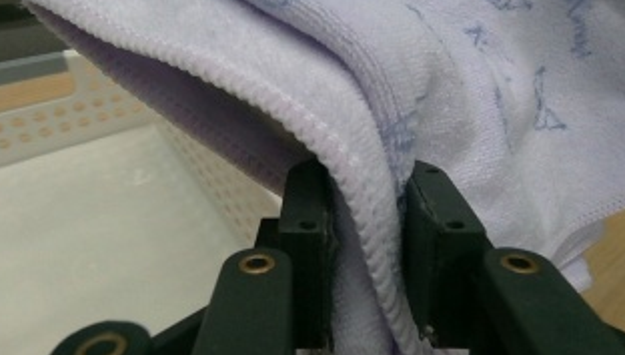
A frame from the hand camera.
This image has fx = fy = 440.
How far is pixel [391, 277] located from pixel [107, 289]? Answer in metres.
Answer: 0.262 m
What distance is there between pixel [65, 277] and the empty basket @ [23, 231]? Answer in metres.
Answer: Around 0.055 m, point to point.
What's the range from the camera to the empty basket @ [23, 231]? Answer in metres.
Answer: Estimated at 0.317 m.
Can you tell how far pixel [317, 307] is from the camera? Answer in metres.
Answer: Pixel [317, 307] sits about 0.078 m away.
farther from camera: pixel [523, 303] or pixel [459, 147]?
Answer: Probably pixel [459, 147].
Under 0.04 m from the camera, pixel [375, 293]? True or false?
Answer: False.
the depth at pixel [107, 289]? Answer in metres.
Answer: 0.295 m from the camera.
